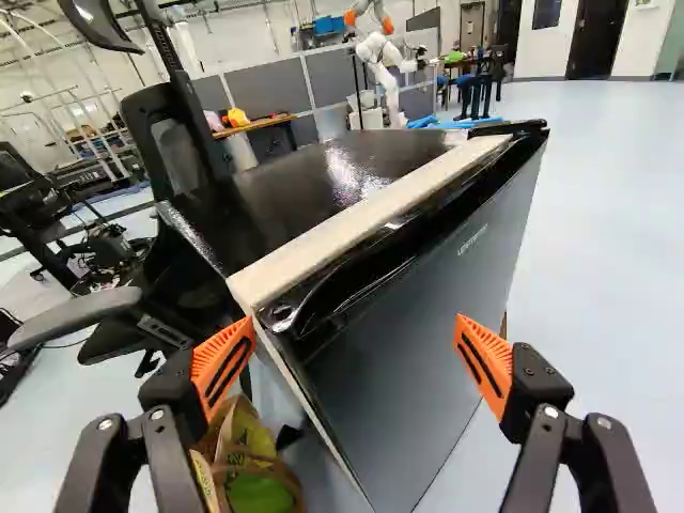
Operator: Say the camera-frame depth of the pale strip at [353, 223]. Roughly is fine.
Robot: 0.22 meters
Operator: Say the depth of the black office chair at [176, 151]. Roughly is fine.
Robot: 0.55 meters
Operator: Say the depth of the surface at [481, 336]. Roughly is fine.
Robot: 0.15 meters
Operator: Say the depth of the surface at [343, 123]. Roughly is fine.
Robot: 3.09 meters
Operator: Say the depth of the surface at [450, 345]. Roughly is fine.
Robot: 0.37 meters
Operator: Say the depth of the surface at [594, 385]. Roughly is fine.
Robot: 0.79 meters
